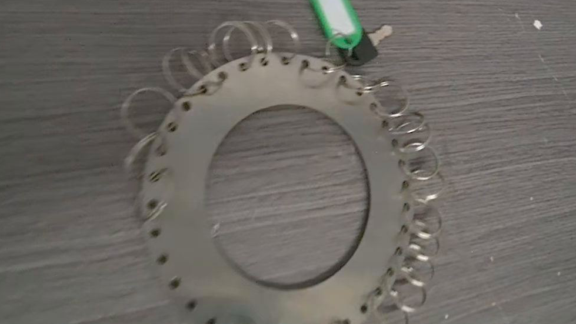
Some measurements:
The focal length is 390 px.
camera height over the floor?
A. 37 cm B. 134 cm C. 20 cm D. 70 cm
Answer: C. 20 cm
